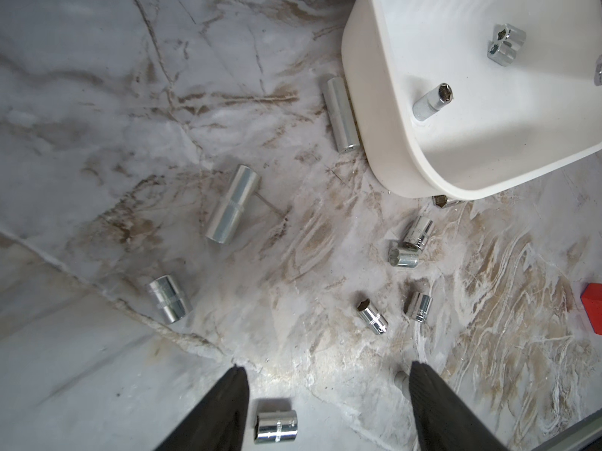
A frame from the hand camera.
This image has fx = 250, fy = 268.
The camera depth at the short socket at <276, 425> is 16.0 cm.
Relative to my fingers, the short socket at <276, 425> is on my left.
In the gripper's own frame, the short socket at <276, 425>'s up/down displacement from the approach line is 8.5 cm down.
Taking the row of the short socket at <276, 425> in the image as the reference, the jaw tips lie above it.
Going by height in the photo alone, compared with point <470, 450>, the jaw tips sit higher.
